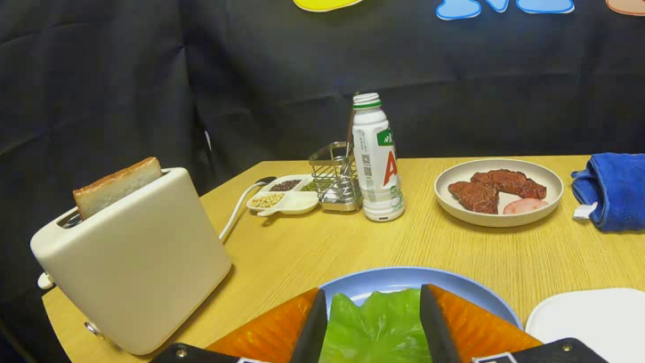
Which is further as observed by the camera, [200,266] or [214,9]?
[214,9]

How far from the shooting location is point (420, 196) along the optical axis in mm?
468

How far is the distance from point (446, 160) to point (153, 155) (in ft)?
3.017

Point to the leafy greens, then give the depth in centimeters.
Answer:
[372, 350], 18.2 centimeters

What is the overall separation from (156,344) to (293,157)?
75.7 cm

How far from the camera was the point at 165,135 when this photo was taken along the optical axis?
93.1 centimetres

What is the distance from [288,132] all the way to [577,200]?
2.556 ft

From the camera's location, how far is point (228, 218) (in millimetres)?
521

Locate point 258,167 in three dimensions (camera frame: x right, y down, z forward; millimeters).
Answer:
(-185, -44, 822)

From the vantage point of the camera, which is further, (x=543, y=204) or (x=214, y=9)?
(x=214, y=9)

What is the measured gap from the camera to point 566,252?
232mm

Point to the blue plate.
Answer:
(476, 296)

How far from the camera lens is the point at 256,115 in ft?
3.017

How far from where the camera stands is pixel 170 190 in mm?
270

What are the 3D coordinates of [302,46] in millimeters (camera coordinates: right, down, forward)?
(-72, -438, 752)

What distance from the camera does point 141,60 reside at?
2.618 feet

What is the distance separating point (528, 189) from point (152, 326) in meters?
0.531

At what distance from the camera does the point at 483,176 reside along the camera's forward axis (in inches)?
17.32

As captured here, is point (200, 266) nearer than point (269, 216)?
Yes

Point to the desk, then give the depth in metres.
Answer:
[575, 258], 0.217 metres

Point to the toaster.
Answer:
[137, 261]
